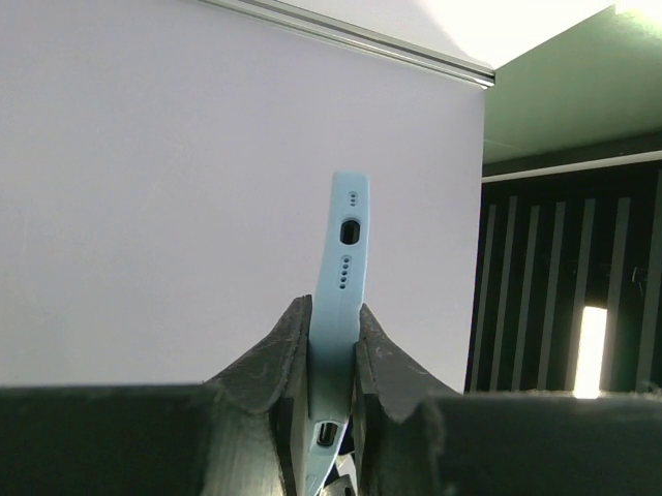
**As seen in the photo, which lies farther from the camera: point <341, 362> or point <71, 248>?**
Point <71, 248>

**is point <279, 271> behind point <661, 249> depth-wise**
No

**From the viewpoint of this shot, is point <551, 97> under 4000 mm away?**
Yes

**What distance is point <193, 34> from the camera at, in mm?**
About 725 mm

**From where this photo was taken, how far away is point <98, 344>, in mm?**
About 690 mm

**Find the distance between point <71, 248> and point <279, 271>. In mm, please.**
About 324 mm

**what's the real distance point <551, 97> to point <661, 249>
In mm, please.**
About 745 mm

